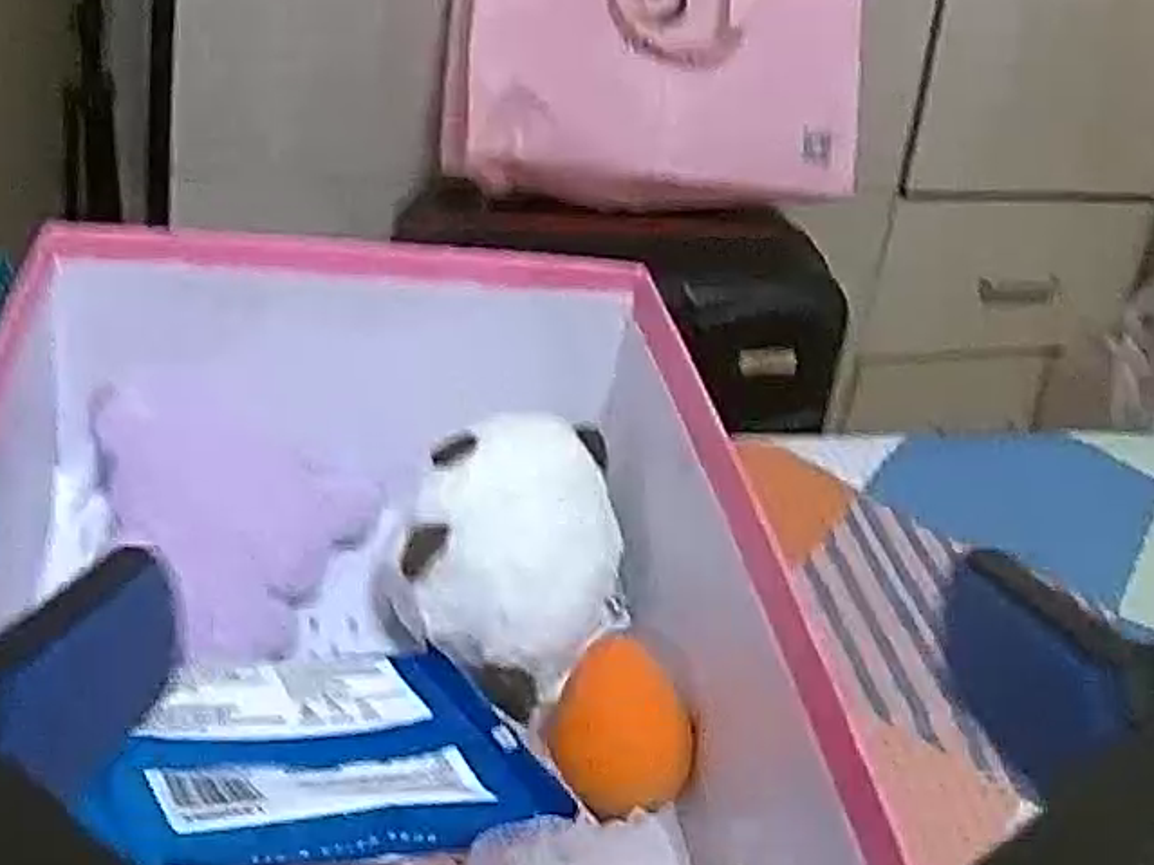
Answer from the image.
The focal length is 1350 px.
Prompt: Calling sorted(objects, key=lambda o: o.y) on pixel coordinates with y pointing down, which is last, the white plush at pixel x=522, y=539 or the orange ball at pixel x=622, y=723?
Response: the orange ball

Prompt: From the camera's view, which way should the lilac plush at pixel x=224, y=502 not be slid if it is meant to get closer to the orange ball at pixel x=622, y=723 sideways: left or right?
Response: left

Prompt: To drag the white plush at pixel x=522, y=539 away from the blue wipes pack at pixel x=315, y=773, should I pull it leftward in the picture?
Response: no

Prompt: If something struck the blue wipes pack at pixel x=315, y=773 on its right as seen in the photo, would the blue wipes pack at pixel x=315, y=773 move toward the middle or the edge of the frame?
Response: the edge

